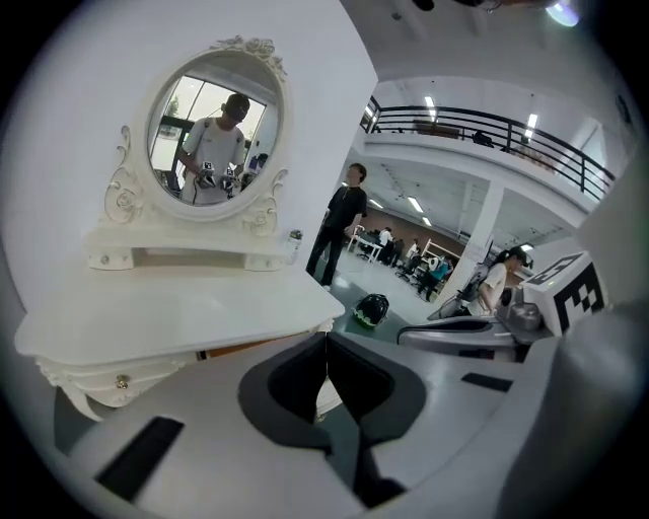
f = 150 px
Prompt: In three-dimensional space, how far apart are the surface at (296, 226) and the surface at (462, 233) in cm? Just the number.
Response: 537.9

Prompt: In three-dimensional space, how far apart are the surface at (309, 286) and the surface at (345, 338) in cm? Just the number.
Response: 53.7

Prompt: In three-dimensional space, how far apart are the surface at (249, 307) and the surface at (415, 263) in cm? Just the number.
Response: 494.7

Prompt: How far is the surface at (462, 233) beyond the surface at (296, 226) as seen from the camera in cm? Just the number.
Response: 297.7

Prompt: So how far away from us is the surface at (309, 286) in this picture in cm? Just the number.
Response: 62.2

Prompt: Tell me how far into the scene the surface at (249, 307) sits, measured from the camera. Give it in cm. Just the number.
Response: 38.8

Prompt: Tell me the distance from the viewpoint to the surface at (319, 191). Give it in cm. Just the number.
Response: 75.1

